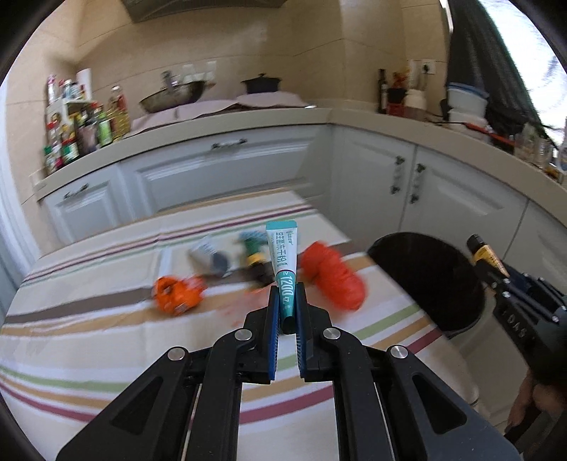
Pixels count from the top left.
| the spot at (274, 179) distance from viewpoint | 81 cm |
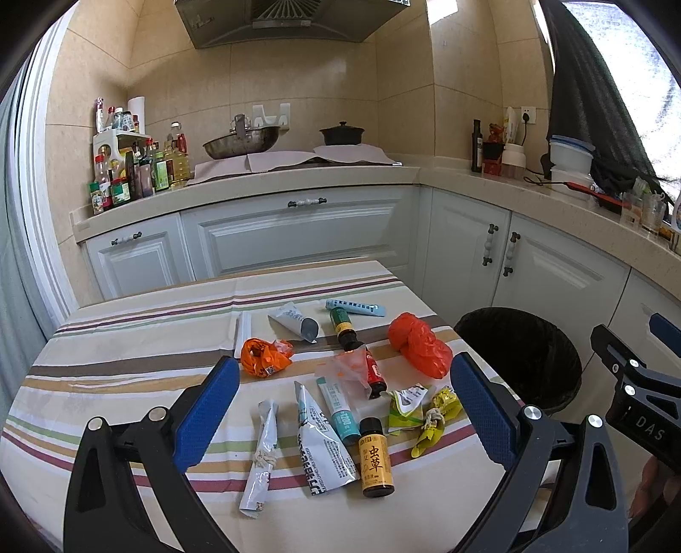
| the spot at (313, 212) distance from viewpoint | 79 cm |
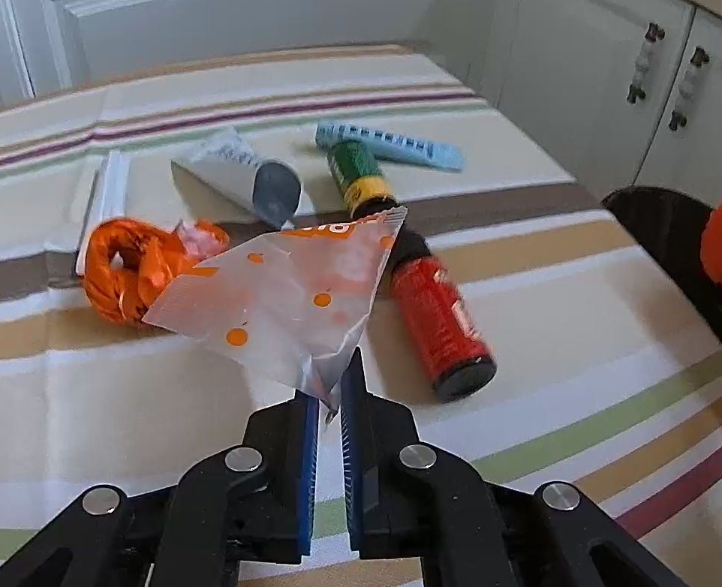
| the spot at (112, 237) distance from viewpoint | 15 cm |
